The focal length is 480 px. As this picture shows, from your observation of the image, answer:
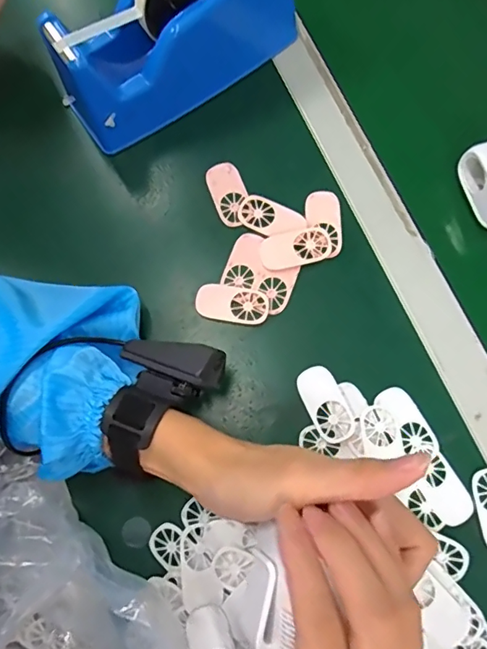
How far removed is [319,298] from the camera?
386 mm

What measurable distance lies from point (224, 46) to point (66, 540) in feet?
1.267

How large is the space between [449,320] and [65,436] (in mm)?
297

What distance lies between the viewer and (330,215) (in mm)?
402

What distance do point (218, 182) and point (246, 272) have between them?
84 mm

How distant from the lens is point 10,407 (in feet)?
1.035

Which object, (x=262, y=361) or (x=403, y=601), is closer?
(x=403, y=601)

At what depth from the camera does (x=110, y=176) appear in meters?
0.442

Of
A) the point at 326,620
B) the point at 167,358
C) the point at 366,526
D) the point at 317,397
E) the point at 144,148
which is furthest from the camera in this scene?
the point at 144,148

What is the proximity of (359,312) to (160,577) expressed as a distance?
246 mm

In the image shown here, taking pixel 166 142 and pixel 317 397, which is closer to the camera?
pixel 317 397

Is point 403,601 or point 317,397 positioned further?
point 317,397

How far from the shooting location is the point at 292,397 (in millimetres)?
370

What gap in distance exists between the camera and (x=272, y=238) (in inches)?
15.45

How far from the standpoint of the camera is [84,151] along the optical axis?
1.415 feet

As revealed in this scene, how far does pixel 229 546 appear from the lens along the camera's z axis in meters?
0.328

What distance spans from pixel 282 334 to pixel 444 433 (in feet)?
0.466

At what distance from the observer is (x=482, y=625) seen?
32.6cm

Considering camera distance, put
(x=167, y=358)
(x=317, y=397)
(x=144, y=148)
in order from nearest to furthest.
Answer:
(x=167, y=358) < (x=317, y=397) < (x=144, y=148)

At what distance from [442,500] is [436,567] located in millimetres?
45

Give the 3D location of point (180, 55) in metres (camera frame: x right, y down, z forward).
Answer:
(-0.049, -0.207, 0.372)

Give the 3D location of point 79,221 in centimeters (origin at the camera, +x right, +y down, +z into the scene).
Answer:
(-15.7, -9.9, 46.2)

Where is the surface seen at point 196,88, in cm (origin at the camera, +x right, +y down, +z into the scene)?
(-4.0, -20.0, 40.8)
